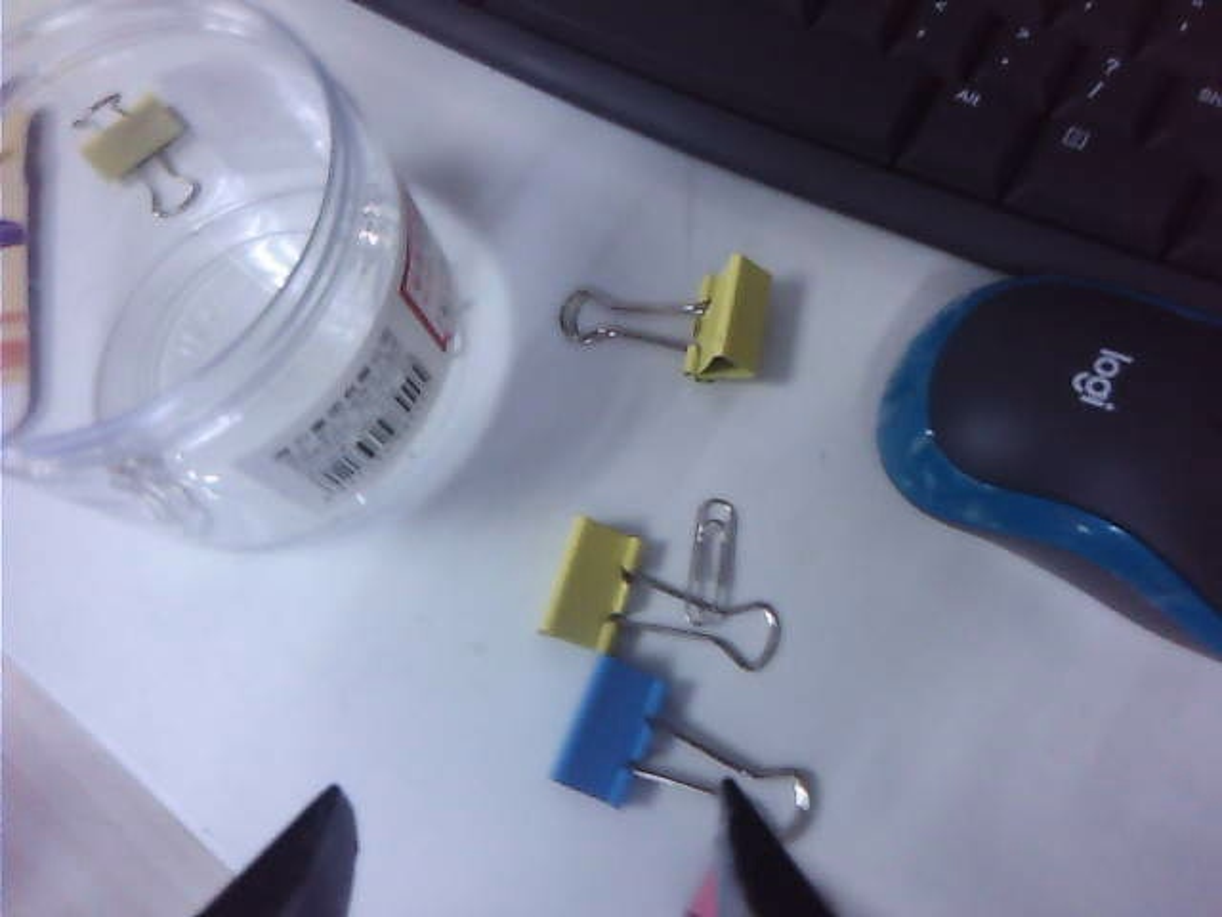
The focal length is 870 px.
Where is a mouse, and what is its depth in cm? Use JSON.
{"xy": [1070, 459], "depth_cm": 14.7}
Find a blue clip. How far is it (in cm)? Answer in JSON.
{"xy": [613, 728], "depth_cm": 17.1}
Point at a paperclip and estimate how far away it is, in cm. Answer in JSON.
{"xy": [715, 554], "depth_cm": 18.6}
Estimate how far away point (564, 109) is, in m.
0.231
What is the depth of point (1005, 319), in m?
0.162
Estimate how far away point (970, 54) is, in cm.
18.9
